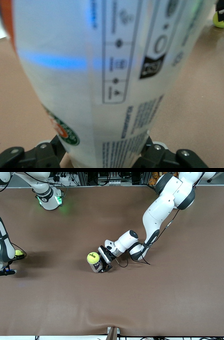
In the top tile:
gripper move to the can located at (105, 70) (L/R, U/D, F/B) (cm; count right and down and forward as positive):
(0.8, -7.8, -10.8)
